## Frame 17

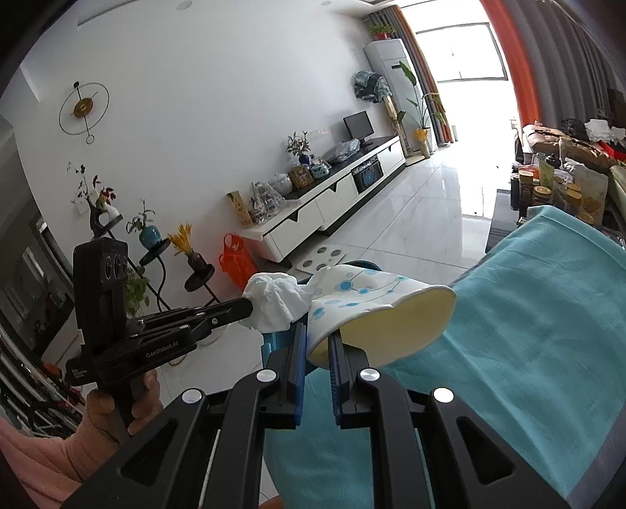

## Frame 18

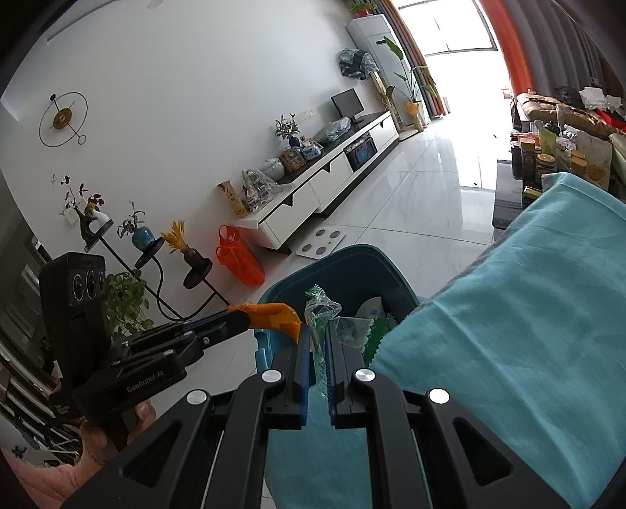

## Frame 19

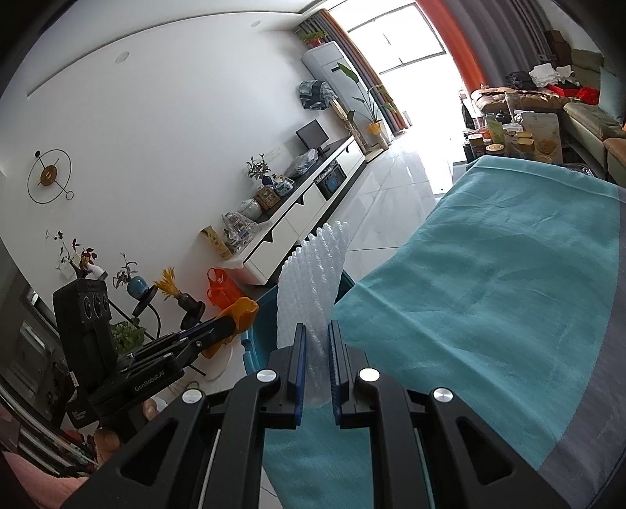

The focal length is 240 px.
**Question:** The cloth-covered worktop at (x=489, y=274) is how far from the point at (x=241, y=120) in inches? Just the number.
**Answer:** 92.1

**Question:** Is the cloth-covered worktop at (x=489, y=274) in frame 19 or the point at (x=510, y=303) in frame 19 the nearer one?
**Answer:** point at (x=510, y=303) in frame 19

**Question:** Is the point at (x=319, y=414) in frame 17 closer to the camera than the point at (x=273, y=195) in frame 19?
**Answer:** Yes

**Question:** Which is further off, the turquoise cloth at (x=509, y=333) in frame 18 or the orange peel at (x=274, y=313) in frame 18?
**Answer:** orange peel

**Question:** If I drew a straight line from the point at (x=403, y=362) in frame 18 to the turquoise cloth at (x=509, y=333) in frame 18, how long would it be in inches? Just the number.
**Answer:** 3.1

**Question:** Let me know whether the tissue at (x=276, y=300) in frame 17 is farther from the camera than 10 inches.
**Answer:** No

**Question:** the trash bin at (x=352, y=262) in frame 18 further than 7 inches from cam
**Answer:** Yes

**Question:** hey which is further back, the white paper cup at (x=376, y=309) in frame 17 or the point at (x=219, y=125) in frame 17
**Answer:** point at (x=219, y=125) in frame 17

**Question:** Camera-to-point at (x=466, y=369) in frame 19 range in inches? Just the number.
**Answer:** 4.7

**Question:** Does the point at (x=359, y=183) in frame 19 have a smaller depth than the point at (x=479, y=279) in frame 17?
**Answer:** No

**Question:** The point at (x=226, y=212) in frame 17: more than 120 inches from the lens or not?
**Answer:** No

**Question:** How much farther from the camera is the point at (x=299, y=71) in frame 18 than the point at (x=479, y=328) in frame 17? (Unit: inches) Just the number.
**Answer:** 60.0

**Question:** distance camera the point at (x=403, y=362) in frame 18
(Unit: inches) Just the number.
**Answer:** 5.7

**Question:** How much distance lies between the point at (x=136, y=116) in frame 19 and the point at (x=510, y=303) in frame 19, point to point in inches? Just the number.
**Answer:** 88.5

